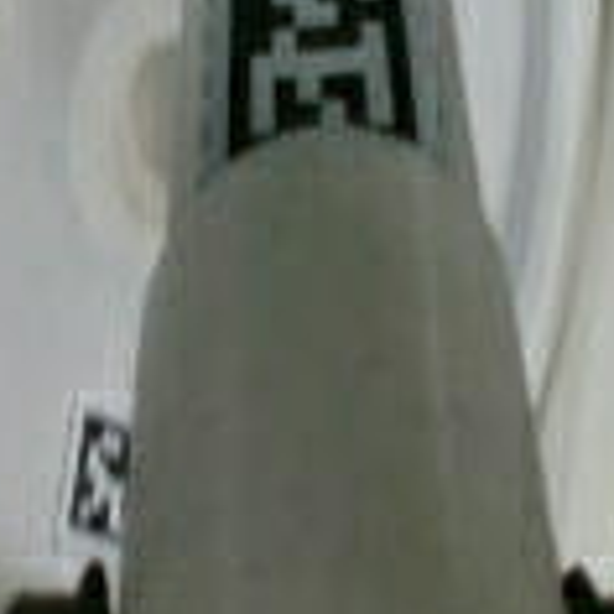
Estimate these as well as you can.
Say whether the surface at column 117, row 293 sits closer to the lens than the post seen at column 325, row 320 does.
A) No
B) Yes
A
Can you tell how far the surface at column 444, row 481 is from the camera?
A) 7.3 centimetres
B) 15.7 centimetres
C) 33.8 centimetres
D) 72.6 centimetres
A
What's the distance from my viewpoint to the surface at column 215, row 434?
A) 24.0 centimetres
B) 7.6 centimetres
C) 13.5 centimetres
D) 42.8 centimetres
B
Judging from the image, how far is the post seen at column 325, row 320 from the surface at column 455, row 548?
A) 2.7 centimetres
B) 4.4 centimetres
C) 1.6 centimetres
C
Tell me if the surface at column 346, row 543 is nearer to the camera than 15 centimetres.
A) No
B) Yes
B
